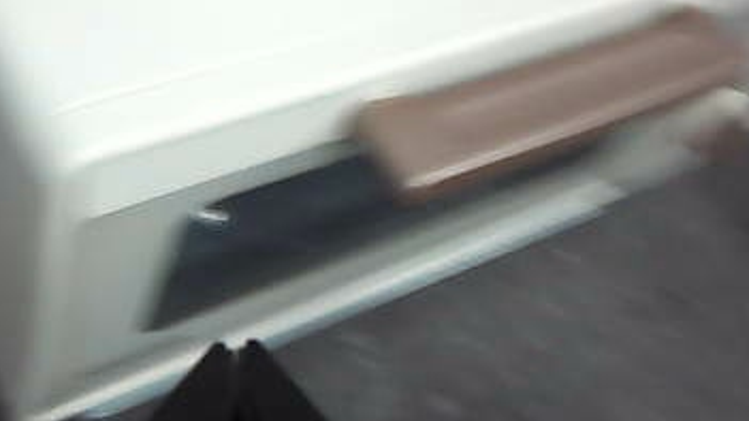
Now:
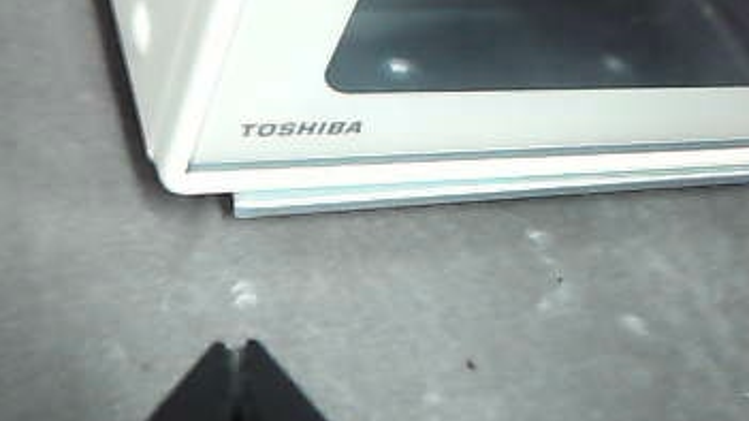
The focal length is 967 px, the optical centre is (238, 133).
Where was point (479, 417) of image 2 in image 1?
out of view
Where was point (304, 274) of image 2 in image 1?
out of view
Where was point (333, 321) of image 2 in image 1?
out of view
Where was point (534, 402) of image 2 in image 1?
out of view
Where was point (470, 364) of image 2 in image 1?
out of view
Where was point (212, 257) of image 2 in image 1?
out of view
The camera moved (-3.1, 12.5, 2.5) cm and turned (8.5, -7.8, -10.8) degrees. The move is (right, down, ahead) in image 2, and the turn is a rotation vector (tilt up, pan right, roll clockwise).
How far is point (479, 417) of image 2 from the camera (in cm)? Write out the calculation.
Match in image 1: out of view, so can't triangulate
Depth by eye: about 31.3 cm
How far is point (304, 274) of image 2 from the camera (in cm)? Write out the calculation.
Match in image 1: out of view, so can't triangulate
Depth by eye: about 33.3 cm
